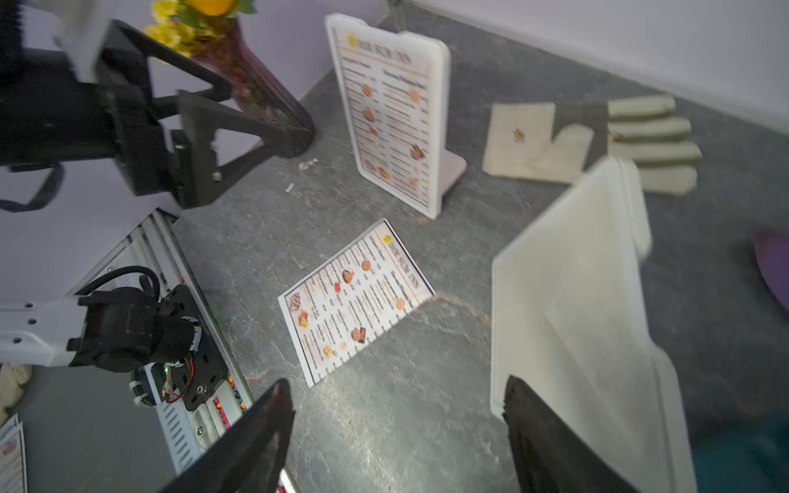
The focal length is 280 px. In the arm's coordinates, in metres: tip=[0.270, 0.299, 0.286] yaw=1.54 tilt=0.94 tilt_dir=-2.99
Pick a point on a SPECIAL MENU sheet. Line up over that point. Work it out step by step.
SPECIAL MENU sheet: pixel (384, 72)
Going straight down, the gripper lands at: (452, 389)
Gap right in the image ≈ -0.037 m
Gap up in the image ≈ 0.290 m
Image right, in the arm's axes = (cos(yaw), sin(yaw)) = (cos(1.54), sin(1.54)) = (0.031, 1.000)
Image up, in the arm's axes = (-sin(yaw), cos(yaw)) = (-1.000, 0.031)
Move = gap right × image right + gap up × image up = -0.037 × (0.031, 1.000) + 0.290 × (-1.000, 0.031) = (-0.291, -0.028) m
Target = tip + move = (0.270, 0.299) + (-0.291, -0.028) = (-0.021, 0.271) m
Distance to move = √((-0.291)² + (-0.028)²) = 0.292 m
Lined up before moving (within 0.02 m)? 0.292 ≥ 0.02, so no
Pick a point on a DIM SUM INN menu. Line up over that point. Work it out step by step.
DIM SUM INN menu: pixel (346, 303)
Going straight down, the gripper lands at: (452, 389)
Gap right in the image ≈ -0.144 m
Gap up in the image ≈ 0.104 m
Image right, in the arm's axes = (cos(yaw), sin(yaw)) = (cos(1.54), sin(1.54)) = (0.031, 1.000)
Image up, in the arm's axes = (-sin(yaw), cos(yaw)) = (-1.000, 0.031)
Move = gap right × image right + gap up × image up = -0.144 × (0.031, 1.000) + 0.104 × (-1.000, 0.031) = (-0.108, -0.141) m
Target = tip + move = (0.270, 0.299) + (-0.108, -0.141) = (0.162, 0.158) m
Distance to move = √((-0.108)² + (-0.141)²) = 0.178 m
Lined up before moving (within 0.02 m)? 0.178 ≥ 0.02, so no
